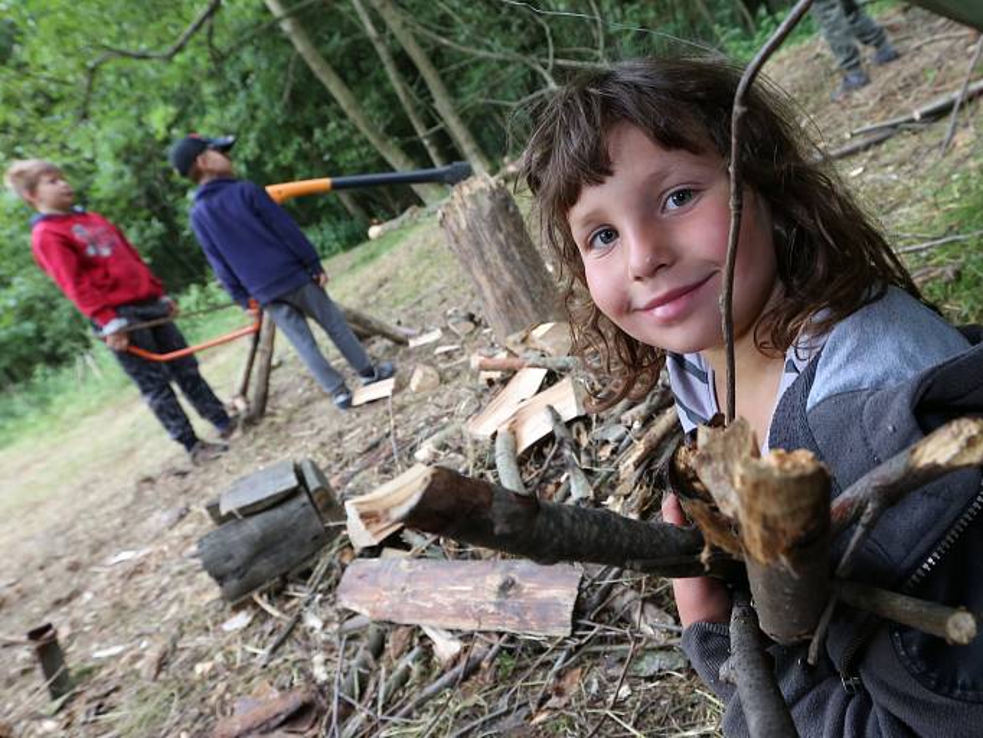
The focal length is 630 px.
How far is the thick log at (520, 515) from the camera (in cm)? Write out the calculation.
Endpoints: (351, 500), (744, 570)
True span ≈ 36.7 cm
Span in the image = √((744 − 351)² + (570 − 500)²) = 399 px
Depth = focal length × true span / span in the image = 630 × 36.7 / 399 = 57.9 cm
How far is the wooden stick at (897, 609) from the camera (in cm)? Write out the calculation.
Endpoints: (833, 597), (977, 632)
True span ≈ 13.9 cm
Span in the image = √((977 − 833)² + (632 − 597)²) = 148 px
Depth = focal length × true span / span in the image = 630 × 13.9 / 148 = 59.2 cm
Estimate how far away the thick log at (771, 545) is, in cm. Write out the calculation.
Endpoints: (724, 426), (812, 636)
True span ≈ 19.4 cm
Span in the image = √((812 − 724)² + (636 − 426)²) = 228 px
Depth = focal length × true span / span in the image = 630 × 19.4 / 228 = 53.6 cm
